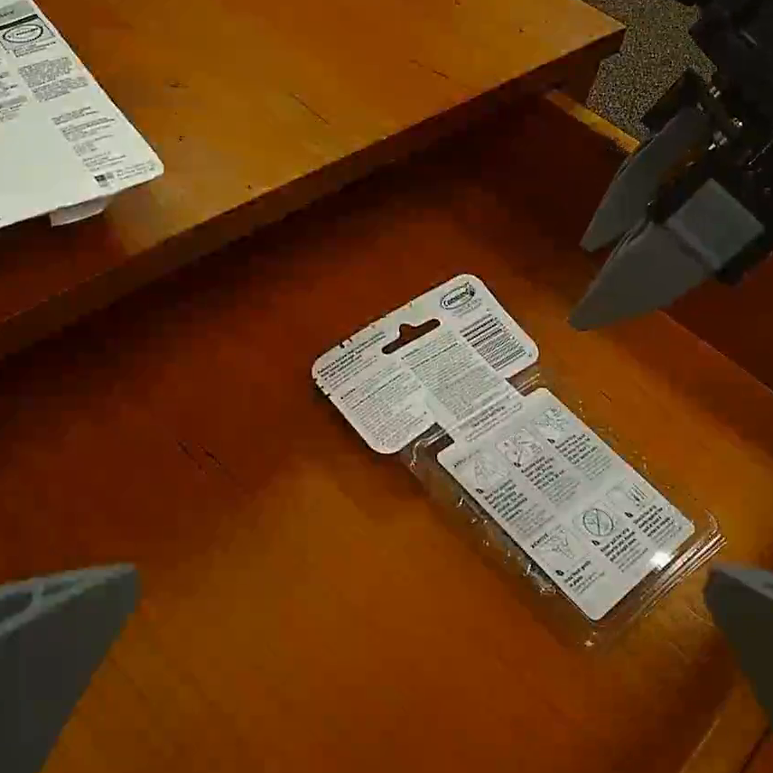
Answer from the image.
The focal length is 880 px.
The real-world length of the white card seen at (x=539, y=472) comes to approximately 0.09 m.
